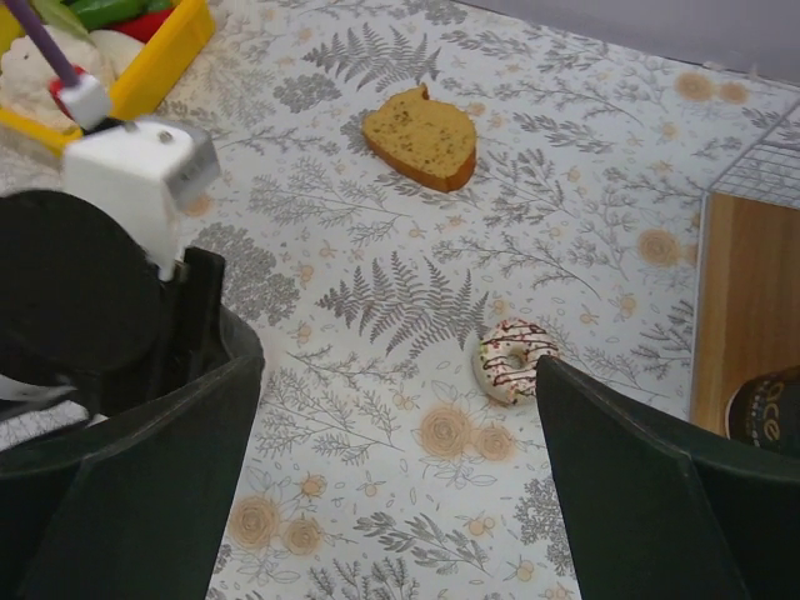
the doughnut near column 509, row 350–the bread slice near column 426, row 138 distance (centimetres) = 22.5
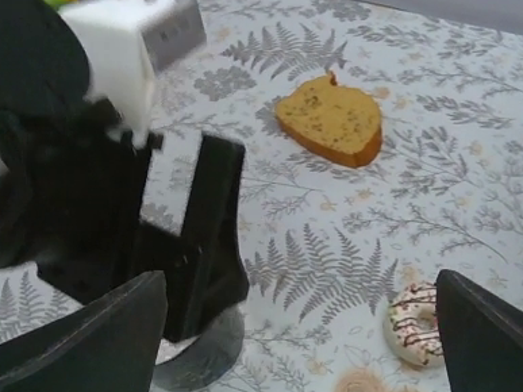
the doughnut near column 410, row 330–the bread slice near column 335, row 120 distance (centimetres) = 23.7
